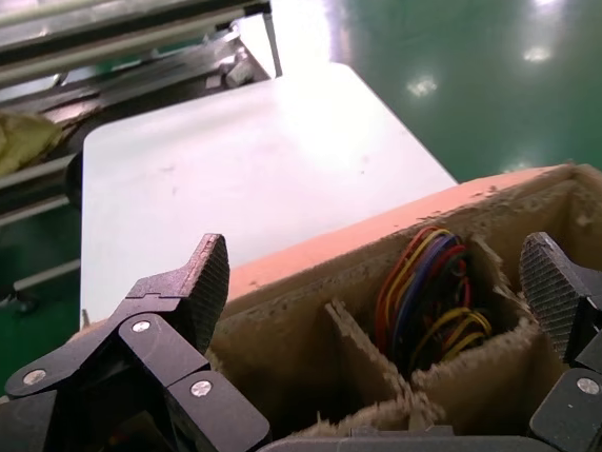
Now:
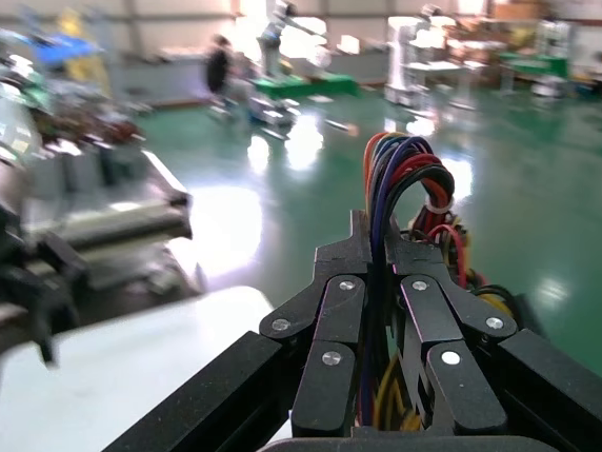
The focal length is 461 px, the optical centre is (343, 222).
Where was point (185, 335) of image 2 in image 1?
[269, 114]
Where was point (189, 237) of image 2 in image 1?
[266, 11]
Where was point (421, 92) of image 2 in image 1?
out of view
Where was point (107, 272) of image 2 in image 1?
[181, 70]
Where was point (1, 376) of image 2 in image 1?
[84, 152]
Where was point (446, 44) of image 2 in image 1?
out of view
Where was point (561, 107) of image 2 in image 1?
out of view
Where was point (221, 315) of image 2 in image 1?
[307, 94]
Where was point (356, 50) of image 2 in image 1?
out of view
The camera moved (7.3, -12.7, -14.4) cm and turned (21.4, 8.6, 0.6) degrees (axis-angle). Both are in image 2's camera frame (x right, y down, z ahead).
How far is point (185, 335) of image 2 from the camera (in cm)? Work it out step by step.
Same point in image 1: (269, 114)
Lens distortion: small
With the camera's turn undone = (269, 114) rotated by (-21.4, -8.6, -0.6) degrees = (197, 289)
Shift in y = 289 − 335 = -46 px
Pixels from centre = 289 − 222 = 67 px
Depth = (focal length × move down − pixels from centre × move ahead) / shift = (461 × (-12.7) − 67 × (-14.4)) / (-46) = (-5854.7 − (-964.8)) / (-46) = -4889.9 / (-46) = 106.3 cm
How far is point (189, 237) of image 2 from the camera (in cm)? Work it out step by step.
Same point in image 1: (266, 11)
Lens distortion: small
With the camera's turn undone = (266, 11) rotated by (-21.4, -8.6, -0.6) degrees = (201, 194)
Shift in y = 194 − 237 = -43 px
Pixels from centre = 194 − 222 = -28 px
Depth = (focal length × move down − pixels from centre × move ahead) / shift = (461 × (-12.7) − (-28) × (-14.4)) / (-43) = (-5854.7 − 403.2) / (-43) = -6257.9 / (-43) = 145.5 cm
